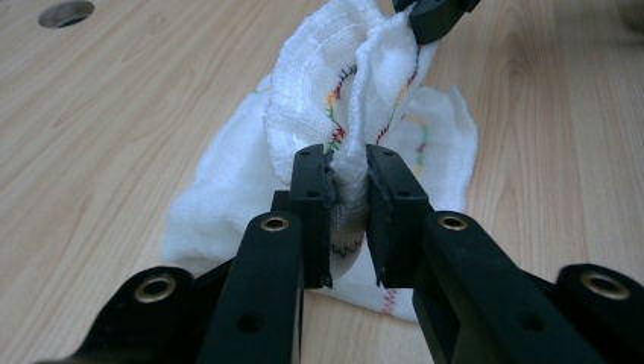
Estimate the distance between the camera and the cloth at (304, 97).
A) 111 millimeters B) 64 millimeters

A) 111 millimeters

Out of the surface at (64, 208) and the surface at (210, 294), which is closer in?
A) the surface at (64, 208) B) the surface at (210, 294)

B) the surface at (210, 294)

How far into the scene is the surface at (486, 64), counting from the camera?
A) 529 millimeters B) 252 millimeters C) 120 millimeters

B) 252 millimeters

I want to know how far the surface at (175, 78) is from the camera.
A) 138 millimeters B) 253 millimeters C) 465 millimeters

B) 253 millimeters

Which one is closer to the lens, the surface at (465, 17) or the surface at (580, 185), in this image?
A) the surface at (580, 185) B) the surface at (465, 17)

A) the surface at (580, 185)

distance from camera to the surface at (505, 182)?
A) 70 millimeters B) 116 millimeters C) 191 millimeters

C) 191 millimeters

